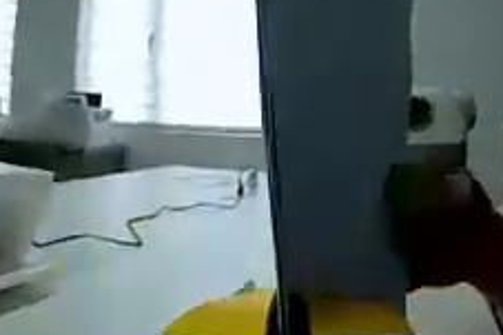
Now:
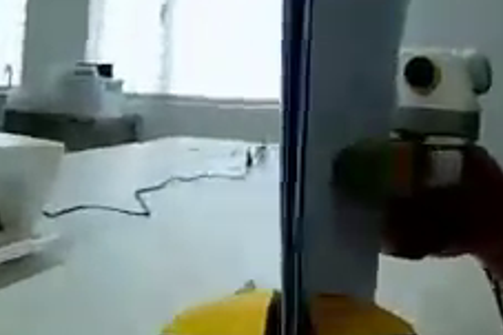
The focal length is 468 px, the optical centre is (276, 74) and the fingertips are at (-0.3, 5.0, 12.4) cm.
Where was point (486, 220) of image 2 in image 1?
[480, 238]
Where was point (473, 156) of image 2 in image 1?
[465, 180]
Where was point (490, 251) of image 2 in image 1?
[485, 268]
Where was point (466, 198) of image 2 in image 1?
[459, 215]
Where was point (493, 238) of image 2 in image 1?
[488, 261]
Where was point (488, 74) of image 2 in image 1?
[474, 111]
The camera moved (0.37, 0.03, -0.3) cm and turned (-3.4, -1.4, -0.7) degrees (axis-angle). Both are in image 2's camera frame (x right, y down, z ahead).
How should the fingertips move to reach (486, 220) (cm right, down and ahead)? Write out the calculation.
Match in image 1: (480, 238)
Lens distortion: too large to triangulate
Depth ≈ 30.8 cm
Right of the camera ≈ 15.5 cm
Down from the camera ≈ 10.8 cm
From the fingertips = (right, down, depth) - fingertips = (15.5, 10.8, 30.8) - (-0.3, 5.0, 12.4) = (15.8, 5.8, 18.4) cm
Between the fingers? no
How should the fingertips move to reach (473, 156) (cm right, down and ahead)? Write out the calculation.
Match in image 1: (465, 180)
Lens distortion: too large to triangulate
Depth ≈ 31.1 cm
Right of the camera ≈ 14.1 cm
Down from the camera ≈ 5.9 cm
From the fingertips = (right, down, depth) - fingertips = (14.1, 5.9, 31.1) - (-0.3, 5.0, 12.4) = (14.4, 0.9, 18.7) cm
Between the fingers? no
